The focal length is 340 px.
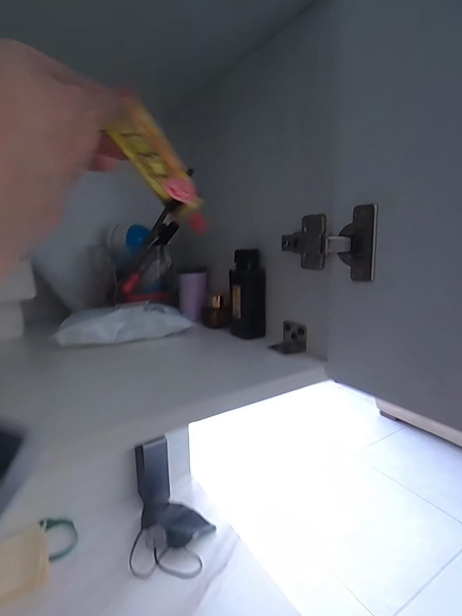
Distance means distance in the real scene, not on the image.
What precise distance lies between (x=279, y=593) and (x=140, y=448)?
1.021 ft

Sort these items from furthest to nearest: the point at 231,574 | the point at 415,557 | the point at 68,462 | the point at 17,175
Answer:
the point at 415,557
the point at 68,462
the point at 231,574
the point at 17,175

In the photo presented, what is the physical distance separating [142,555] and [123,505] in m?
0.114

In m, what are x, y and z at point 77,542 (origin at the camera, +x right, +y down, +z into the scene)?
(-0.248, 0.379, 0.555)

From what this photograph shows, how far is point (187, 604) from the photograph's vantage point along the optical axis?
0.461 m

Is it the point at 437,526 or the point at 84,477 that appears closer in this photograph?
the point at 84,477

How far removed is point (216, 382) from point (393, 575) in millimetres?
1506

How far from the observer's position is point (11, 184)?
14.6cm

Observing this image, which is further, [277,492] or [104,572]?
[277,492]

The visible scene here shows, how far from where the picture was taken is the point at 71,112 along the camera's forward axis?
0.176 metres

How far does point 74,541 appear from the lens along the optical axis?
55.6 cm

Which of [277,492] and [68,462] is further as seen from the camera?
[277,492]

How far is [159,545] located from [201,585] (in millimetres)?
88

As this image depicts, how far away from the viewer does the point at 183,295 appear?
50.5cm

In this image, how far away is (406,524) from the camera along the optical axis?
1.575 m

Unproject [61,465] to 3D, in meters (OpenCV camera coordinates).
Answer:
(-0.293, 0.272, 0.592)

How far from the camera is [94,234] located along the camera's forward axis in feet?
1.863

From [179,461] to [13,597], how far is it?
0.297 meters

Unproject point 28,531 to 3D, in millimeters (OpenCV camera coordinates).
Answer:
(-326, 360, 553)

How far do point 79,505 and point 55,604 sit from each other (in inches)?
5.72

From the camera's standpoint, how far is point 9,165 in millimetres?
146

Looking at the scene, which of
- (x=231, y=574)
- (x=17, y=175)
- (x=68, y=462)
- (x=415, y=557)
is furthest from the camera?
(x=415, y=557)

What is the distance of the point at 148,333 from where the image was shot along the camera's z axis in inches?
15.45
